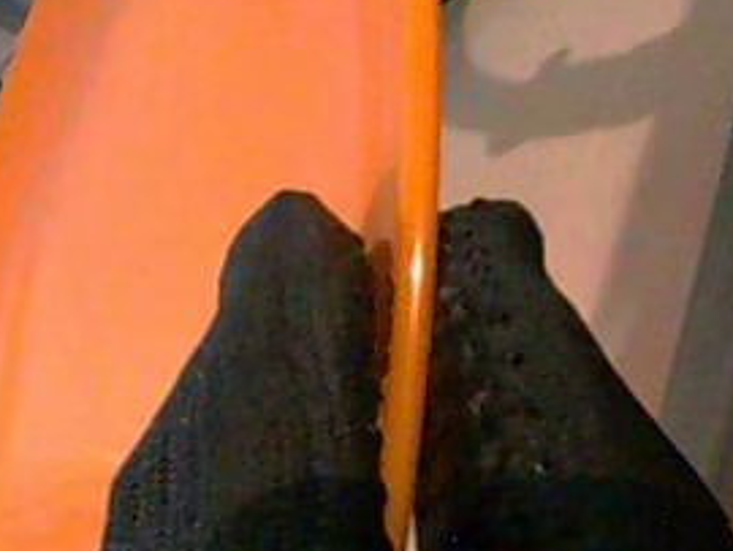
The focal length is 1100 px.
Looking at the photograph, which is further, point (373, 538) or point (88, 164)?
point (88, 164)

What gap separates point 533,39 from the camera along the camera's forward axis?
39.3cm

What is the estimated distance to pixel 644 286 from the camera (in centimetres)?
26.2

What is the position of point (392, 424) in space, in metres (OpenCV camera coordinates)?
(0.002, 0.010, 0.077)

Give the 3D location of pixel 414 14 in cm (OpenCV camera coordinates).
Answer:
(0.4, -2.1, 8.6)

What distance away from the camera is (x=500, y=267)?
81 millimetres

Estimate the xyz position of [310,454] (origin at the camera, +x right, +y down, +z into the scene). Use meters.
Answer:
(-0.003, 0.011, 0.066)

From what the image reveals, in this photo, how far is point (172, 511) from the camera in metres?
0.066

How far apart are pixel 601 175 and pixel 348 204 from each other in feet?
0.676

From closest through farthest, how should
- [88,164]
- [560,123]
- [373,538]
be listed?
[373,538]
[88,164]
[560,123]

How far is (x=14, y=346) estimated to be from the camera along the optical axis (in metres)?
0.245

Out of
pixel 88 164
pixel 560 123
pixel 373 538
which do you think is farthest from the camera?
pixel 560 123

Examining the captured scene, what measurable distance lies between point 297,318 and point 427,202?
0.016 meters

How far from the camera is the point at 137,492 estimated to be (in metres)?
0.069

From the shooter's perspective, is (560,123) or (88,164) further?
(560,123)

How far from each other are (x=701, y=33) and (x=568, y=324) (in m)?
0.245

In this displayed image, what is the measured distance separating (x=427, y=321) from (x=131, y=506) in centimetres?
2.5

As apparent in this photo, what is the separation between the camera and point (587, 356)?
7.6 centimetres

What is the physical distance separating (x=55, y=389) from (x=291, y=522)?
0.560 feet

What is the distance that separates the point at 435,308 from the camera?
0.082 metres

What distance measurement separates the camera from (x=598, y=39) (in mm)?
350
